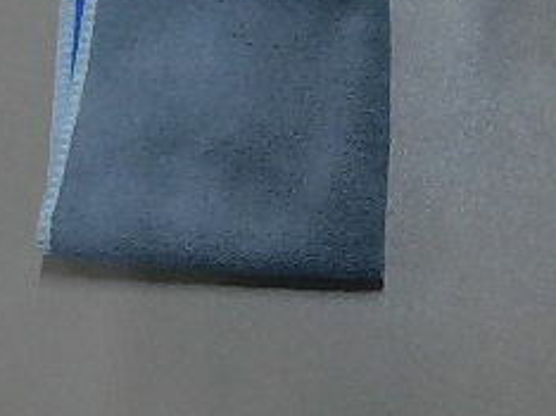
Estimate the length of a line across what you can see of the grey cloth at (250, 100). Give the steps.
Real span ≈ 12.7 cm
Endpoints: (55, 92), (387, 107)
Span in pixels = √((387 − 55)² + (107 − 92)²) = 332 px
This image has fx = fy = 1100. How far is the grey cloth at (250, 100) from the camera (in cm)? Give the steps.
Distance from the camera = focal length × real span / span in pixels = 1100 × 12.7 / 332 = 42.1 cm
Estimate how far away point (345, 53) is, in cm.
39.6
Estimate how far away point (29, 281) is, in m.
0.403
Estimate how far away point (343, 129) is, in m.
0.391
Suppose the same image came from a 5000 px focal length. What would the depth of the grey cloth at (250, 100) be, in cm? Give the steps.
Distance from the camera = focal length × real span / span in pixels = 5000 × 12.7 / 332 = 191.3 cm
